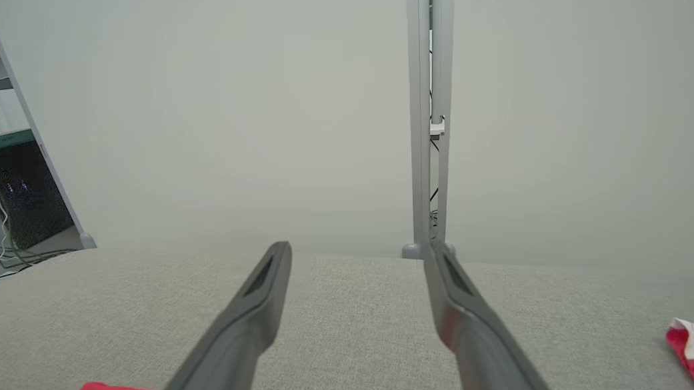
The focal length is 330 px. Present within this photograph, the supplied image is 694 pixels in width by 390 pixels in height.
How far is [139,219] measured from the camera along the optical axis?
89.8 centimetres

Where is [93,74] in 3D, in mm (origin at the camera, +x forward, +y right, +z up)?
(778, -587, 278)

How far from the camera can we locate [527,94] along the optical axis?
56.1 cm

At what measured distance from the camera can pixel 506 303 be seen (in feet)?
1.022

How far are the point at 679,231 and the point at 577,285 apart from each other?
0.402m

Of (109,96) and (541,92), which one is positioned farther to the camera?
(109,96)

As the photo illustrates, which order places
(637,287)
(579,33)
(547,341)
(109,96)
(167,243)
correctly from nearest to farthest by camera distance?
1. (547,341)
2. (637,287)
3. (579,33)
4. (109,96)
5. (167,243)

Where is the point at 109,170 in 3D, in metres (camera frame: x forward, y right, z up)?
(0.866, -0.619, 0.064)

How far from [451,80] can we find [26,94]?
41.03 inches

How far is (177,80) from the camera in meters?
0.729

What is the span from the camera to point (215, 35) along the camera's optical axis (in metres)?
0.675

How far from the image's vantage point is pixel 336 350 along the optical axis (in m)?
0.268

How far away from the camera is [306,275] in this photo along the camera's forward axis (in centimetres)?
39.6

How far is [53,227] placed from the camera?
55.52 inches

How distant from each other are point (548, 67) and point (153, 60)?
2.524 feet

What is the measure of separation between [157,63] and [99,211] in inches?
19.08

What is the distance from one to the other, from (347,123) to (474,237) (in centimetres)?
34.9

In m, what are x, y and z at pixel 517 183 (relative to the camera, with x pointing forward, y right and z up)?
(0.609, 0.317, 0.022)

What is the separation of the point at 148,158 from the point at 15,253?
3.280ft

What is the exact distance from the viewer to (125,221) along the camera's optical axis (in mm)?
915

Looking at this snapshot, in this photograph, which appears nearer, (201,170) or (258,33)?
(258,33)

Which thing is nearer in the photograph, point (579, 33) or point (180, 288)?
point (180, 288)

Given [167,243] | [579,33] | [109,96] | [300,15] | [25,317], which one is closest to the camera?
[25,317]
